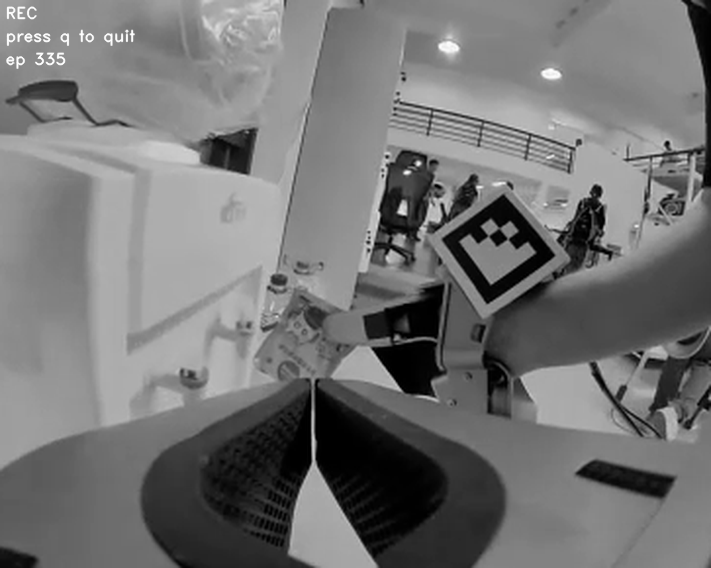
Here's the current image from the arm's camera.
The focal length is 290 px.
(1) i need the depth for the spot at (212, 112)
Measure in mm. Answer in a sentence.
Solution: The depth of the spot at (212, 112) is 232 millimetres.
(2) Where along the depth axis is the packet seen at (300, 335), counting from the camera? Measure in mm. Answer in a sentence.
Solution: The camera sees the packet seen at (300, 335) at a depth of 280 millimetres.
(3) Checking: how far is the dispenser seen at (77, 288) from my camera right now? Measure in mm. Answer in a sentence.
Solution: Looking through the camera, the dispenser seen at (77, 288) is about 111 millimetres away.
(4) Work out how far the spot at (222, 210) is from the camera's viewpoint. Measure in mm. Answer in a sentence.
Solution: By my estimate, the spot at (222, 210) is 224 millimetres from the camera.
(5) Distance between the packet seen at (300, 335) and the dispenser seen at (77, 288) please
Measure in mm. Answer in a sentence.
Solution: The distance of the packet seen at (300, 335) from the dispenser seen at (77, 288) is about 194 millimetres.
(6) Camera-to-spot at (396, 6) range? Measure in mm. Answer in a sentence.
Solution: The scene depth at the spot at (396, 6) is 2203 millimetres.
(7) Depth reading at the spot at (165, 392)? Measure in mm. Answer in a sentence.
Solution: From the lens, the spot at (165, 392) is about 240 millimetres away.
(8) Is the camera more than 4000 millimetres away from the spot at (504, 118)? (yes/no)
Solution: Yes
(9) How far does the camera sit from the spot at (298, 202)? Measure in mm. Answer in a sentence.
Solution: The depth of the spot at (298, 202) is 1475 millimetres.
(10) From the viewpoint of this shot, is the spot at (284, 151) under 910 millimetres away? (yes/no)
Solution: No
